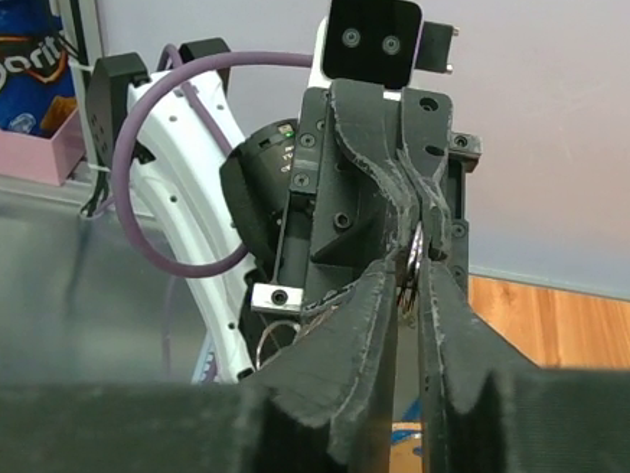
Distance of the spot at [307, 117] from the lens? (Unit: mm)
about 252 mm

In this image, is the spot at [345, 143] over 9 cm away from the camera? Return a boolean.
true

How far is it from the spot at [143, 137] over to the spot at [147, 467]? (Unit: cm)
about 46.1 cm

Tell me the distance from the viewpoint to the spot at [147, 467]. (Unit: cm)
about 3.4 cm

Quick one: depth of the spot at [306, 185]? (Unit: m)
about 0.239 m

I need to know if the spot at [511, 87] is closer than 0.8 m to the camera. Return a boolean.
true

